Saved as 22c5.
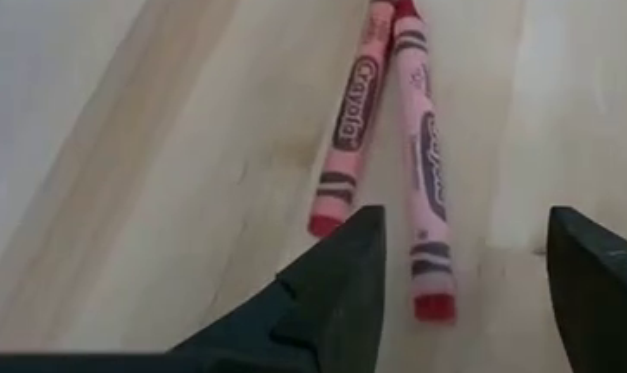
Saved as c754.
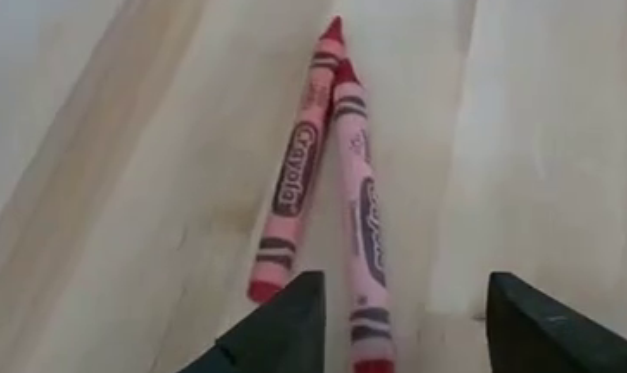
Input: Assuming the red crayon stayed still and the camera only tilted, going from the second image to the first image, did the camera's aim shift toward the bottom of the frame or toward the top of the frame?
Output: toward the bottom of the frame
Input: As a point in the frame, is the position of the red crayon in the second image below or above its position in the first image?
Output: below
